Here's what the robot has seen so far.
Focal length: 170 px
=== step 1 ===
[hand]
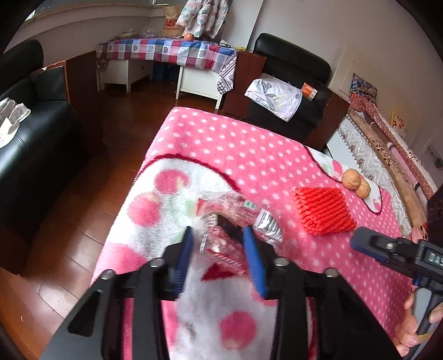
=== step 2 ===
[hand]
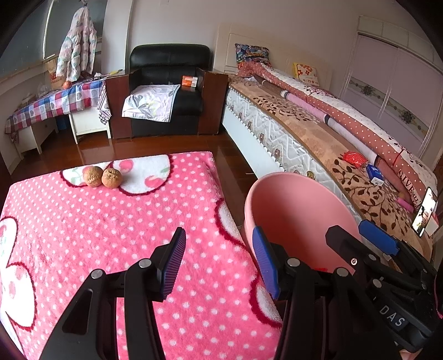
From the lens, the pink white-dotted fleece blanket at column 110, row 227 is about 20 centimetres away.
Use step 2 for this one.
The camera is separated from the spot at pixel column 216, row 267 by 19 centimetres.
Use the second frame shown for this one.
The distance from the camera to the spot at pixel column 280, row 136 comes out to 71 centimetres.
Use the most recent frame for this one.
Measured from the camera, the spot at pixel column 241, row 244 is 21 centimetres away.
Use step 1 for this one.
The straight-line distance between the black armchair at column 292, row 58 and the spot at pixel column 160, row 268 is 181 centimetres.
